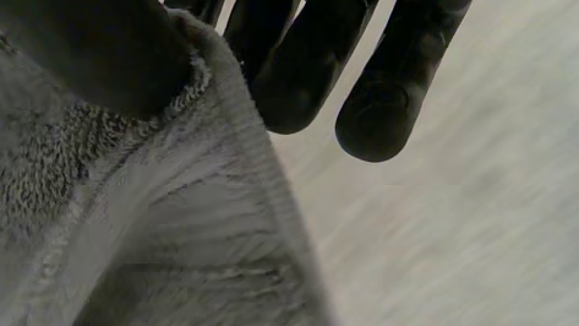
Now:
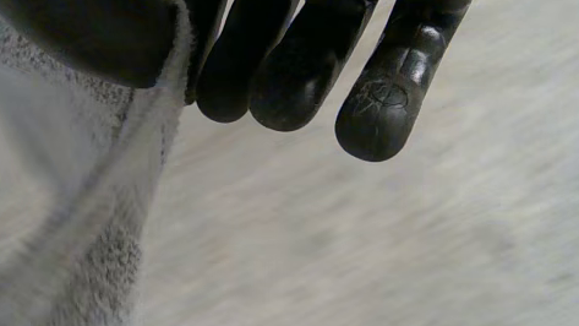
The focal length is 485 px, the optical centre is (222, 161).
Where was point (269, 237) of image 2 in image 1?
[426, 203]
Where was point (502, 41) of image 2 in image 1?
out of view
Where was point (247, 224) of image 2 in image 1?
[401, 199]
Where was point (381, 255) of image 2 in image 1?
[545, 185]
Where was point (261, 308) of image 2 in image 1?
[443, 270]
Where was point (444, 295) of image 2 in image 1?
out of view
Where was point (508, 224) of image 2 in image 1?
out of view
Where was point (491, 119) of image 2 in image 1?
out of view
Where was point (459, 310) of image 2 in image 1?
out of view
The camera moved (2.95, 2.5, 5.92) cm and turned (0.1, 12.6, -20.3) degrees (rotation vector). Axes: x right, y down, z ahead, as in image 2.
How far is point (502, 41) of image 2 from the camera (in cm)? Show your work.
Match in image 1: out of view, so can't triangulate
Depth by eye ≈ 58.9 cm
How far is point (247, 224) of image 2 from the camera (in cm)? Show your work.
Match in image 1: (401, 199)
Lens distortion: small
With the camera's turn undone = (401, 199) rotated by (-0.1, -12.6, 20.3) degrees = (267, 237)
Shift in x = 267 − 247 = 20 px
Pixels from centre = 267 − 222 = 45 px
Depth = (focal length × move right − pixels from centre × move ahead) / shift = (485 × 2.95 − 45 × 5.92) / 20 = (1430.75 − 266.4) / 20 = 1164.35 / 20 = 58.2 cm
